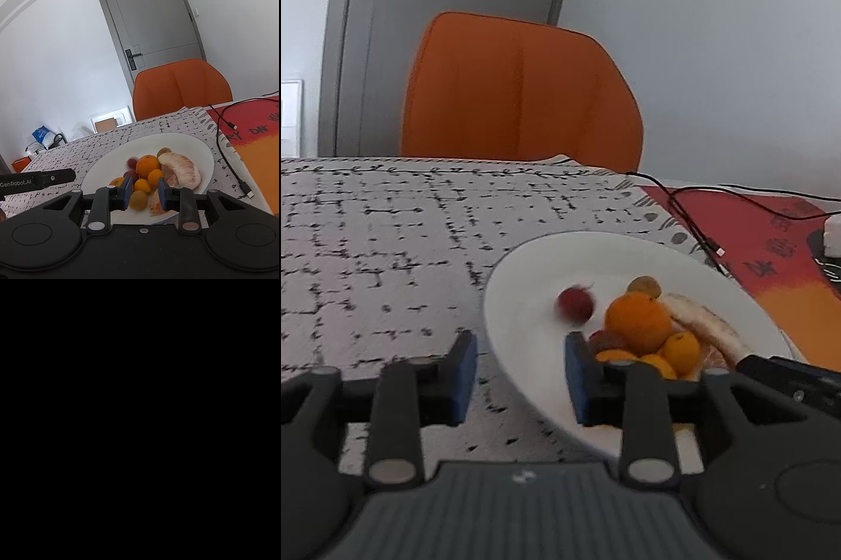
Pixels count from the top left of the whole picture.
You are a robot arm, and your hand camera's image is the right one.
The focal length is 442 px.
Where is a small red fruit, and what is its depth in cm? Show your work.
Position in the image: (575, 305)
Edges: (557, 296), (593, 314)
Size in the image = √((593 - 557)² + (314 - 296)²) = 40 px
Actual size ≈ 2.6 cm
Depth = focal length · actual size / size in the image = 442 · 2.6 / 40 = 28.7 cm
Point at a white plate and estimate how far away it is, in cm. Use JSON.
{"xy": [527, 293], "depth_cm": 27.3}
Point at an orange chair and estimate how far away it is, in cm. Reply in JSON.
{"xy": [522, 92], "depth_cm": 77.1}
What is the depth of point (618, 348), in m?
0.240
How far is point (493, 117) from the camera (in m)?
0.733
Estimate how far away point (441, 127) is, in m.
0.645
